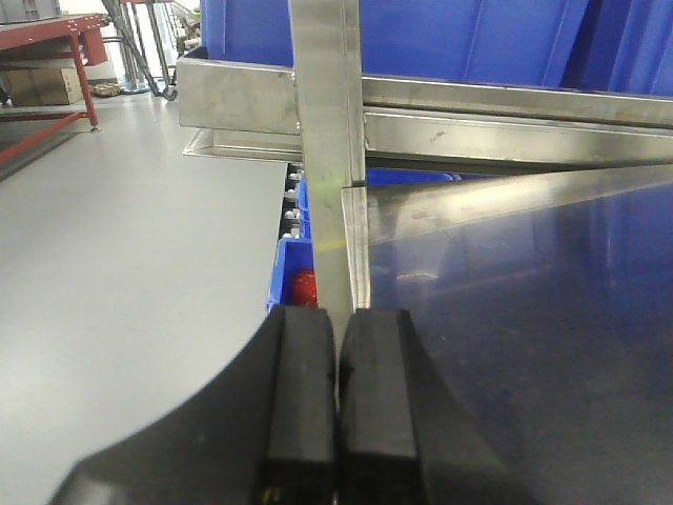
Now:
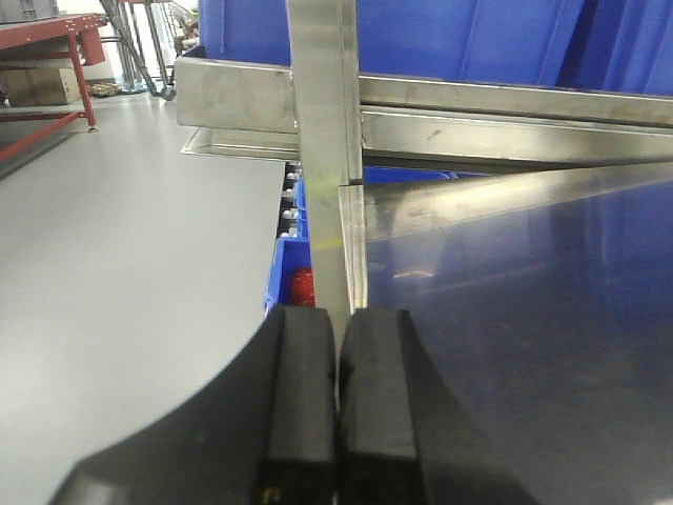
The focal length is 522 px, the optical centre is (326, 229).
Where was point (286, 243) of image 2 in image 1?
[288, 244]
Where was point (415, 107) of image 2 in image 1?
[419, 108]
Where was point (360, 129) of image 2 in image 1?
[363, 131]
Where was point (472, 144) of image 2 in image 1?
[476, 146]
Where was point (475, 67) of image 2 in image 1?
[479, 68]
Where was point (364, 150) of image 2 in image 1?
[367, 152]
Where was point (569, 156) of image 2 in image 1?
[574, 157]
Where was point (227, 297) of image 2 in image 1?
[229, 298]
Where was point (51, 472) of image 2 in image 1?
[51, 474]
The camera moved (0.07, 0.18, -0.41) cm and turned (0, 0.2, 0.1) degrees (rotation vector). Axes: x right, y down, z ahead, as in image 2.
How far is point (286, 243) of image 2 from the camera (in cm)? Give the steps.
In image 1: (288, 244)
Lens distortion: small
Corrected for the turn = (288, 244) rotated by (0, -0.2, -0.1) degrees = (286, 244)
Shift in y = 244 - 243 = 1 px, too small to triangulate
Depth by eye ≈ 97.4 cm
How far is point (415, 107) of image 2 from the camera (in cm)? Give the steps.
In image 1: (419, 108)
Lens distortion: small
Corrected for the turn = (419, 108) rotated by (0, -0.2, -0.1) degrees = (417, 108)
Shift in x = 417 - 415 = 2 px, too small to triangulate
Depth by eye ≈ 56.1 cm
